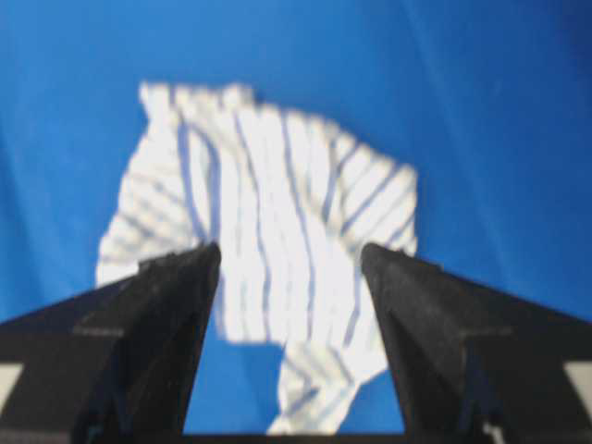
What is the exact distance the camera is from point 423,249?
339 millimetres

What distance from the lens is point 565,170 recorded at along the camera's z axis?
14.14 inches

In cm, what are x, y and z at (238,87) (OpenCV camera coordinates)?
(-3.1, -8.1, 33.9)

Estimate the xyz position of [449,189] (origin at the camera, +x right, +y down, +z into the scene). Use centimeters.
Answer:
(9.1, -2.4, 34.8)

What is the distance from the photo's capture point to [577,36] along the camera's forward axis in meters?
0.384

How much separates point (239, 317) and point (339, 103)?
0.136 meters

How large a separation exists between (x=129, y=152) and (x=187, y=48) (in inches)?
2.74

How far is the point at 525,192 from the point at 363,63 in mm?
123

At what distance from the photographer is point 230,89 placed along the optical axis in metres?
0.338

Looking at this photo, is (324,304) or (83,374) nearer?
(83,374)

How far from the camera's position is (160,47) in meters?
0.340

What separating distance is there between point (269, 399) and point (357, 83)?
186 mm

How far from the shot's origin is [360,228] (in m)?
0.333

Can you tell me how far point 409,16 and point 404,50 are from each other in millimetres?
24

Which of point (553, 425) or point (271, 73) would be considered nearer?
point (553, 425)

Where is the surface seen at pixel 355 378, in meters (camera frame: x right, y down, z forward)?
(0.034, 0.079, 0.321)

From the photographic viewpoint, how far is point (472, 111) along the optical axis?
36.1 cm

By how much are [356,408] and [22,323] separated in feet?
0.833

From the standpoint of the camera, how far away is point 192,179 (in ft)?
1.072

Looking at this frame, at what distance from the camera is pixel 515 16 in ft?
1.253

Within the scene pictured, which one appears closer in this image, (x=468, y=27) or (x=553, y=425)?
(x=553, y=425)
